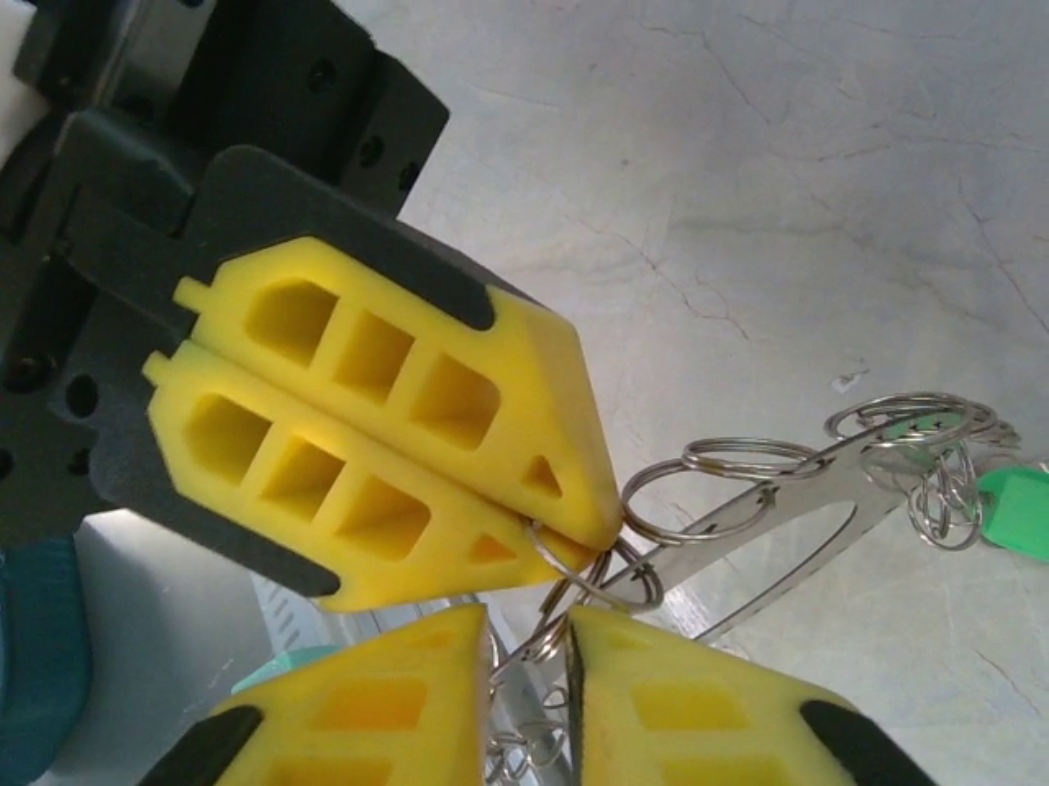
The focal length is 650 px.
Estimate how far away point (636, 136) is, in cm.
28.1
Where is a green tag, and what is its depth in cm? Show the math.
Location: (1013, 492)
Opposite edges: (1013, 467), (1013, 549)
Size in pixels = 549 - 467 = 82 px
Actual size ~ 2.1 cm
Depth = focal length * actual size / size in pixels = 650 * 2.1 / 82 = 16.6 cm
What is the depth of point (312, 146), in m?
0.115
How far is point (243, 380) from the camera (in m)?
0.082
